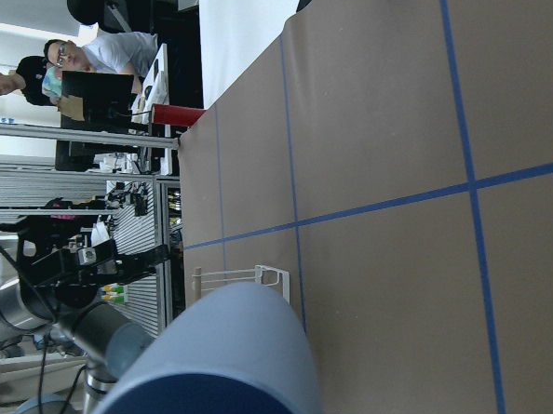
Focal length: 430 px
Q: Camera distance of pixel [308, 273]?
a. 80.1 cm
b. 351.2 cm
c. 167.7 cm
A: a
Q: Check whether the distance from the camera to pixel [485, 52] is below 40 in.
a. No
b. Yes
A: b
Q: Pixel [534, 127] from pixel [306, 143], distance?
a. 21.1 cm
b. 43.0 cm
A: b
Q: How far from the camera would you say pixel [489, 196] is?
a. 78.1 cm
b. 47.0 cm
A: b
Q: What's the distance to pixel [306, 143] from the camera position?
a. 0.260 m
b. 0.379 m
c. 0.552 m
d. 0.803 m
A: d
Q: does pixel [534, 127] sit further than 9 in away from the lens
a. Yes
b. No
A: a
